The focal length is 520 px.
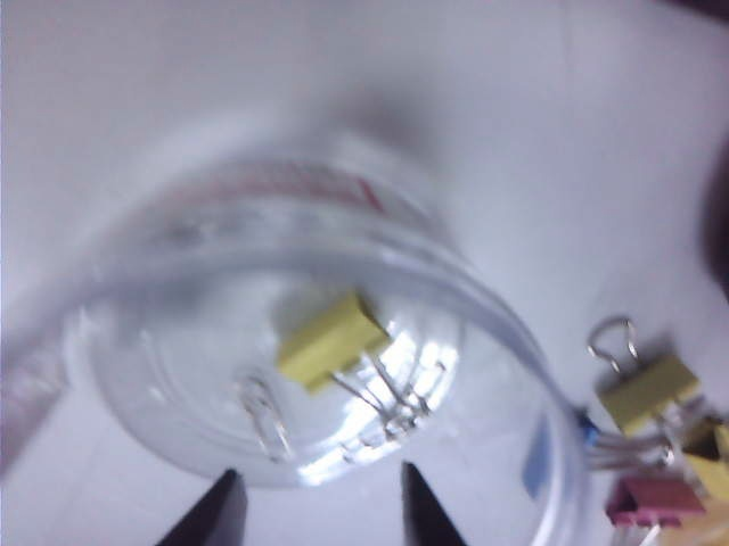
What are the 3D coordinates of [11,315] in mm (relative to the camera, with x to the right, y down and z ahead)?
(-85, 10, 122)

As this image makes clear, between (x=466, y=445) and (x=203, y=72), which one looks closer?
(x=203, y=72)

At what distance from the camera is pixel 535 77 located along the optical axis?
4.71 inches

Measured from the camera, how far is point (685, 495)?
17.0 cm

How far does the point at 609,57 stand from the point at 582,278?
0.06 m

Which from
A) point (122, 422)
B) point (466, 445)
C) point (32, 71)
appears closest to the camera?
point (32, 71)

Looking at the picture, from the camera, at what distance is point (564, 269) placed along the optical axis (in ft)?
0.46

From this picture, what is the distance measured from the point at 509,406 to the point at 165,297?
0.10 metres

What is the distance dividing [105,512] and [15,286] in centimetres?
7.1

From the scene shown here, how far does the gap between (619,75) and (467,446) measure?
10.9 cm

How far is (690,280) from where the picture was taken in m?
0.15

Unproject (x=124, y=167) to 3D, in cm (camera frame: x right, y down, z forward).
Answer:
(-5.5, -2.3, 11.4)

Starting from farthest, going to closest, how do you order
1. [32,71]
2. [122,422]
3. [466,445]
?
[466,445] > [122,422] > [32,71]

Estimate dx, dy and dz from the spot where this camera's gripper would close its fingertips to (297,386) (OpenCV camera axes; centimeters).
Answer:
(-1.1, -0.8, 4.5)

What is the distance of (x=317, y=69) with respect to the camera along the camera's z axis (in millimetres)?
112

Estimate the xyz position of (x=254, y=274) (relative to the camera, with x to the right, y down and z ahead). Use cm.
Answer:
(-2.9, 0.0, 12.6)

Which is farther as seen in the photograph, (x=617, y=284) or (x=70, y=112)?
(x=617, y=284)

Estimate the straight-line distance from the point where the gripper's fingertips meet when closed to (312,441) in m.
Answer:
0.06

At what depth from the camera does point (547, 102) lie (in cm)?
12.2

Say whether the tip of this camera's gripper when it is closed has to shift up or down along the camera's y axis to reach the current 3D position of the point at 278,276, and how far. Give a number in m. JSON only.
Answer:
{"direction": "up", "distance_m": 0.037}

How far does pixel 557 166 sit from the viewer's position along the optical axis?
128mm

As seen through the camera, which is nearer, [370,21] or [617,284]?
[370,21]

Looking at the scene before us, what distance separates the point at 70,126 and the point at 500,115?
94 millimetres

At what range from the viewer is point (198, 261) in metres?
0.12

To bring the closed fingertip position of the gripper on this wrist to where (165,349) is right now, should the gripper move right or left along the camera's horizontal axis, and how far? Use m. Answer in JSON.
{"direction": "left", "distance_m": 0.043}

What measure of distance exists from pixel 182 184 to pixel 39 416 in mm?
73

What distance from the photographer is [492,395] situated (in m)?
0.15
